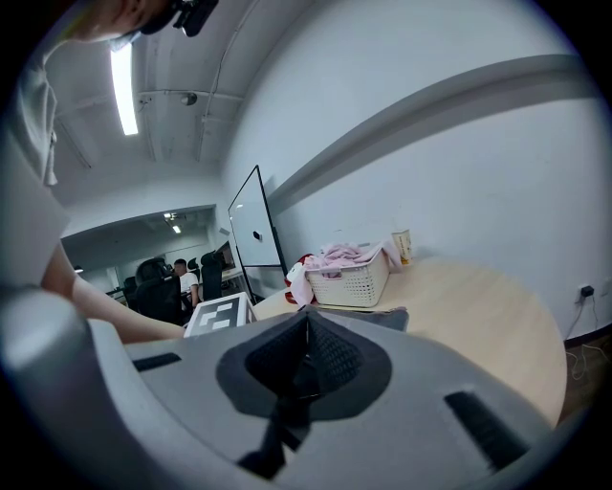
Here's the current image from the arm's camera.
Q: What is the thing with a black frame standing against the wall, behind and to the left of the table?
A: A whiteboard
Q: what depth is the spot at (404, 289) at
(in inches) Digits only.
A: 16.2
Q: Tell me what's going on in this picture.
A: A fisheye view over a grey gripper shows a person standing beside a light wooden table that holds a basket of pink fabric, with a whiteboard and someone seated in the office behind.
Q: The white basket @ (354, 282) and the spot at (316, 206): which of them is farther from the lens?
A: spot at (316, 206)
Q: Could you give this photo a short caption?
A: A gripper's-eye view of a wooden table with a basket of pink cloth in a white-walled office.
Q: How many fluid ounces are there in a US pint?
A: There are 16 US fluid ounces in a US pint.
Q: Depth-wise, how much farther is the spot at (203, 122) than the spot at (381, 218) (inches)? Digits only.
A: 29.9
